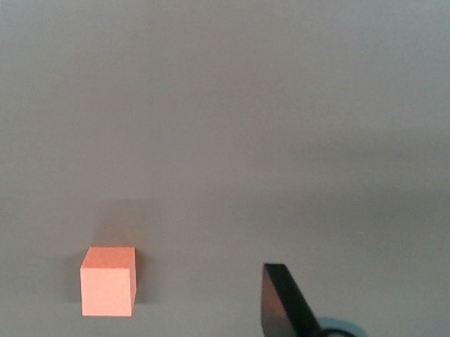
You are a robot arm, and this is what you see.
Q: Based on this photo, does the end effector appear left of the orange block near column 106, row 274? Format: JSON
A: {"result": false}
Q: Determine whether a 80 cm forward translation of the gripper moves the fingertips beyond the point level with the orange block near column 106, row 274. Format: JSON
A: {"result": true}
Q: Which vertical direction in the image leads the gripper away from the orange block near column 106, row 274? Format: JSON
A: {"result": "up"}
